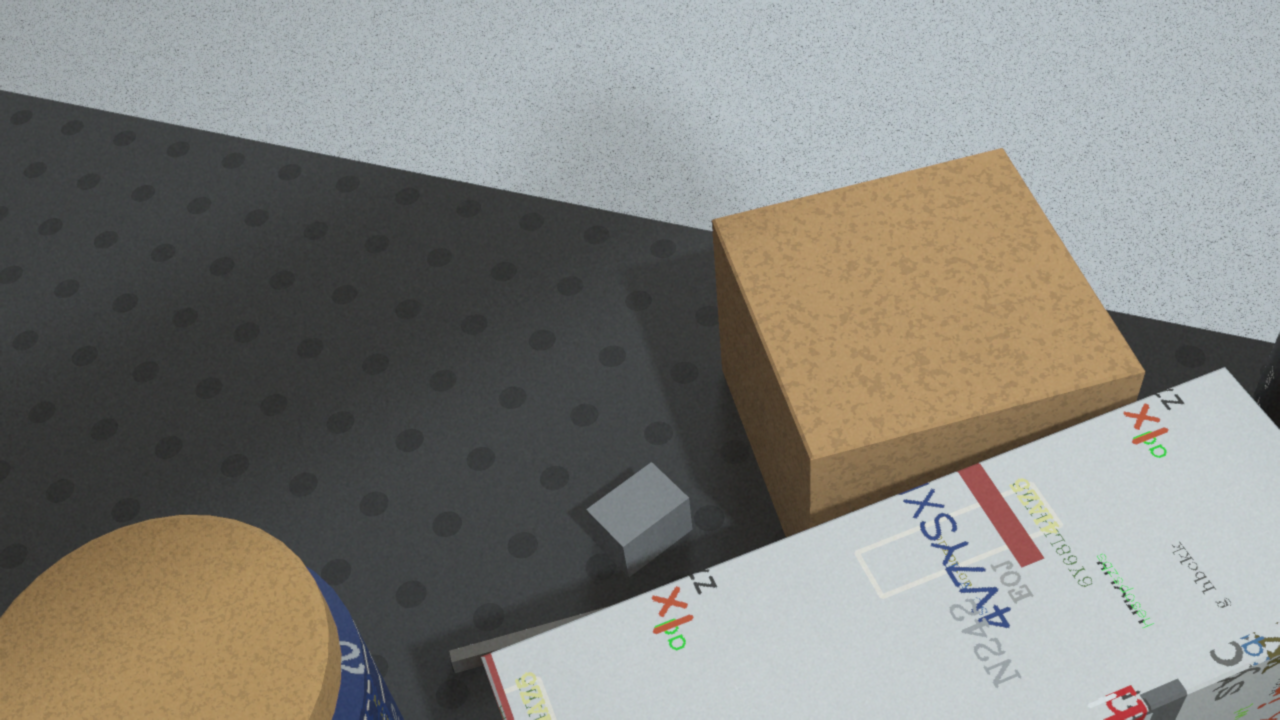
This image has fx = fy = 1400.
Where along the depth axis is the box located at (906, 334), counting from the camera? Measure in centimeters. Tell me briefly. Somewhere near 38.3 centimeters.
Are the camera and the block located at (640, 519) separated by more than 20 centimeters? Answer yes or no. Yes
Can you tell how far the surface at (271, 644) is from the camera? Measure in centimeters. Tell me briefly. 30.2 centimeters from the camera.
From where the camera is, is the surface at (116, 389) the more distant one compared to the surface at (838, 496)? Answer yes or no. Yes
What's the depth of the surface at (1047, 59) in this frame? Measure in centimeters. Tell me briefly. 160.8 centimeters or so.
